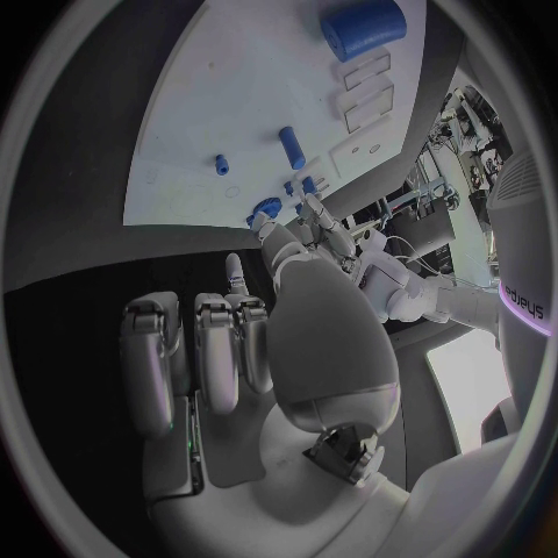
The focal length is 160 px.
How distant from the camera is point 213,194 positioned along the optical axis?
0.655 feet

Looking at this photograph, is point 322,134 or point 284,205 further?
point 284,205

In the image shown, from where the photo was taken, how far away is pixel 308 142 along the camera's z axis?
17.8cm

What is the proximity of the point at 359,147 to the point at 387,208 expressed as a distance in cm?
130.7

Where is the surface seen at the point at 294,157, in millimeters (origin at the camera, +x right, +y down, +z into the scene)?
(19, -94, 134)

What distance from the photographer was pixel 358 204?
1.779ft

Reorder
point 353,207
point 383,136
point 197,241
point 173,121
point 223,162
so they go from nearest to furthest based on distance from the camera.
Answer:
point 173,121 → point 223,162 → point 383,136 → point 197,241 → point 353,207

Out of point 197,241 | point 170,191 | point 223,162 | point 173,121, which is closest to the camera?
point 173,121

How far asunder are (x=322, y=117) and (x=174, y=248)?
12.45 inches

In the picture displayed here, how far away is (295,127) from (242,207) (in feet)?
0.509

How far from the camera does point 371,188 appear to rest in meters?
0.436

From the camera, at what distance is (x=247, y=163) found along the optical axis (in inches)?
6.38

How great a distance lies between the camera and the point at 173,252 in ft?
0.970

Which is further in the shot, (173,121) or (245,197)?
(245,197)

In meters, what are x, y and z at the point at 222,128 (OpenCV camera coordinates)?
(-0.045, -0.104, 0.107)

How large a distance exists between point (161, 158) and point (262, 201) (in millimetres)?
198

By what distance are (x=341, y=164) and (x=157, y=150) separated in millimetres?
278

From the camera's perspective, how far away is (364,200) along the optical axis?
533 mm

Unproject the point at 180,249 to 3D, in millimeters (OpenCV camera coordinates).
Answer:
(-203, -50, 300)

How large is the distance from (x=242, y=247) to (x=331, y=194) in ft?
0.949

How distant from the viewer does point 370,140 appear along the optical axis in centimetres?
18.9

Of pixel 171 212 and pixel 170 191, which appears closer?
pixel 170 191

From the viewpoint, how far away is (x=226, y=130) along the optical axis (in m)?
0.111
